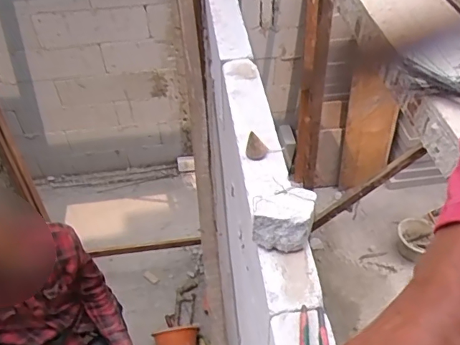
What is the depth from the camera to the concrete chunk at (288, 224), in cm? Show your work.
Edge pixels: (288, 187), (287, 253)
Real span across the line of sight: about 9.3 cm
Span in the image = sqrt((288 - 287)^2 + (253 - 187)^2) = 66 px
Focal length: about 470 px
Distance = focal length * real span / span in the image = 470 * 9.3 / 66 = 66.2 cm
